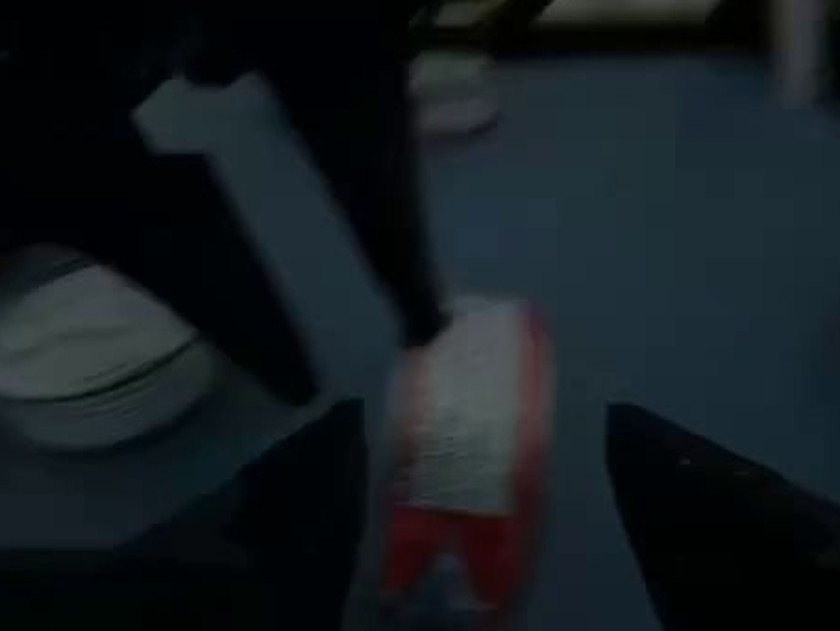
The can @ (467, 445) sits 16 mm from the gripper's fingertips.
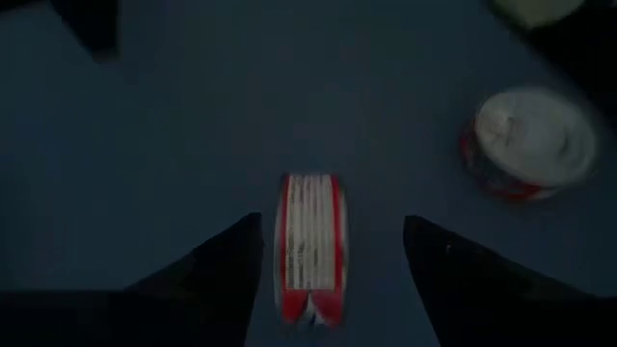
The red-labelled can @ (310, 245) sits 36 mm from the gripper's fingertips.
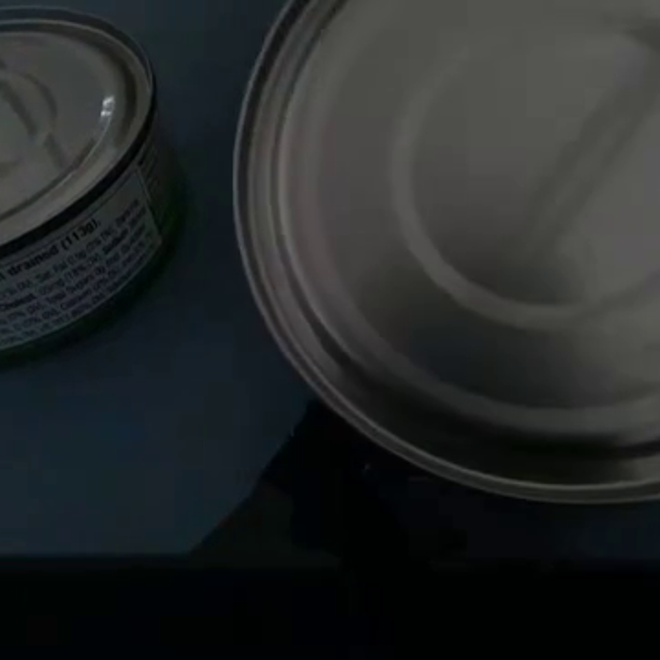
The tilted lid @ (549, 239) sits 48 mm from the gripper's fingertips.
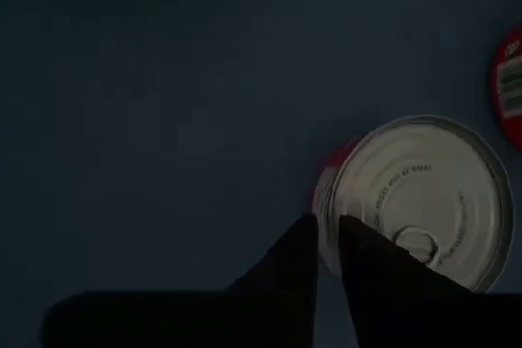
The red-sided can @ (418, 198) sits 40 mm from the gripper's fingertips.
